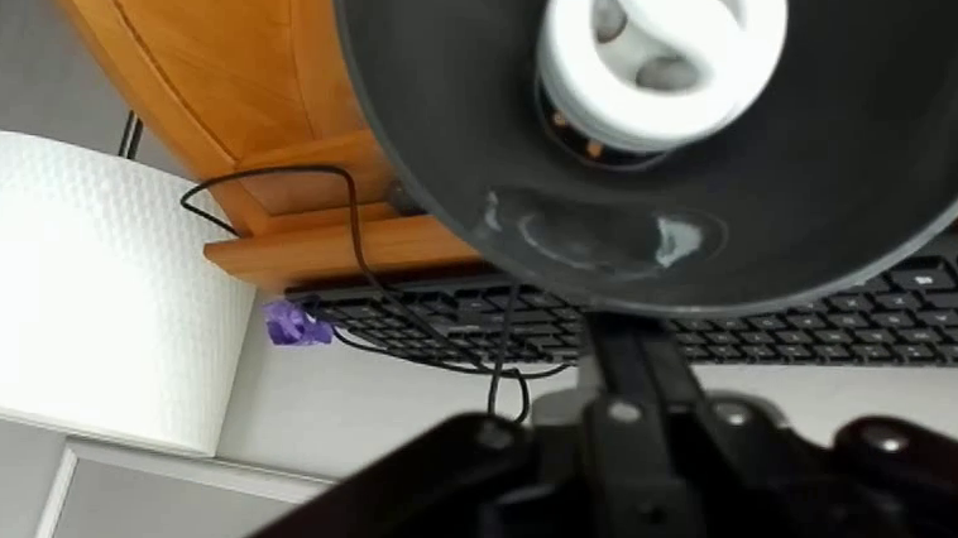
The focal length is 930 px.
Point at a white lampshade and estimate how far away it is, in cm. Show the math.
Position in the image: (65, 317)
Edge pixels: (35, 423), (101, 153)
Apparent size = √((101 − 35)² + (423 − 153)²) = 278 px
Actual size ≈ 23.4 cm
Depth = focal length × actual size ÷ apparent size = 930 × 23.4 ÷ 278 = 78.3 cm
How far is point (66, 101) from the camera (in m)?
1.751
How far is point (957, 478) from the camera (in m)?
0.111
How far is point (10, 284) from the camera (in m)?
0.765
